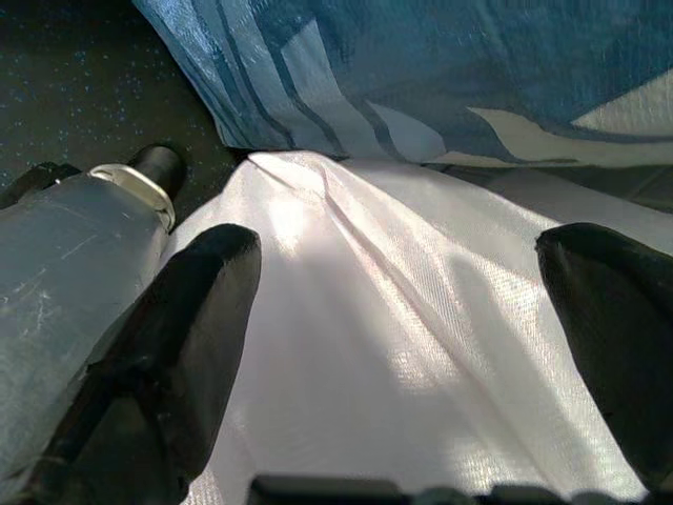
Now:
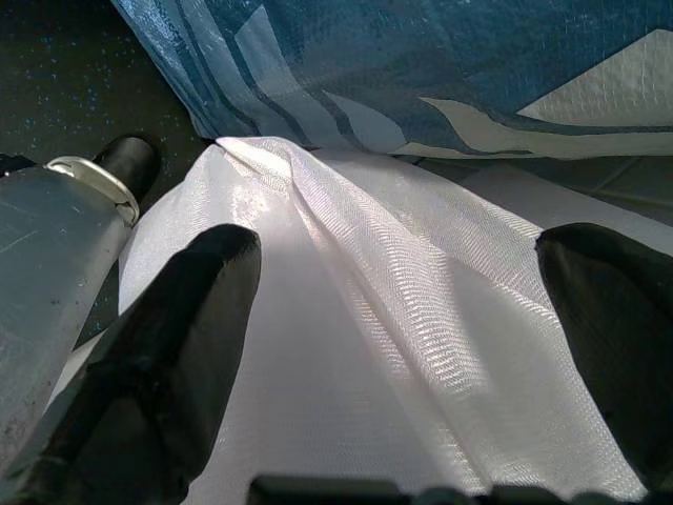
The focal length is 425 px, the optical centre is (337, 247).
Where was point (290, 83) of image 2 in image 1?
[334, 94]
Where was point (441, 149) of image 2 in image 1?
[482, 159]
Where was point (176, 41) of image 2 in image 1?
[215, 54]
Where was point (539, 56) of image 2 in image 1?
[600, 68]
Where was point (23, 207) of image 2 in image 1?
[83, 213]
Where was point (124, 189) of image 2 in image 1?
[165, 197]
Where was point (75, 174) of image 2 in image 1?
[116, 181]
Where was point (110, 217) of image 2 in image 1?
[154, 223]
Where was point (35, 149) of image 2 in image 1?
[66, 159]
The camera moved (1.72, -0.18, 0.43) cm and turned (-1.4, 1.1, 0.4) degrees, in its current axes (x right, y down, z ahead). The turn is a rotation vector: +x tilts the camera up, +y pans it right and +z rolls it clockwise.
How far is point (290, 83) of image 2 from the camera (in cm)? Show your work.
Match in image 1: (334, 94)
Lens distortion: small
Without the rotation = (334, 94) rotated by (1.4, -1.1, -0.4) degrees = (325, 82)
Shift in x = 325 - 290 = 35 px
Pixels from centre = 325 - 337 = -12 px
Depth = (focal length * move right - pixels from centre * move ahead) / shift = (425 * 1.72 - (-12) * 0.43) / 35 = (731 - (-5.16)) / 35 = 736.16 / 35 = 21.0 cm
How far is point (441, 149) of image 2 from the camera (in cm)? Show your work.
Match in image 1: (482, 159)
Lens distortion: small
Without the rotation = (482, 159) rotated by (1.4, -1.1, -0.4) degrees = (473, 148)
Shift in x = 473 - 441 = 32 px
Pixels from centre = 473 - 337 = 136 px
Depth = (focal length * move right - pixels from centre * move ahead) / shift = (425 * 1.72 - 136 * 0.43) / 32 = (731 - 58.48) / 32 = 672.52 / 32 = 21.0 cm
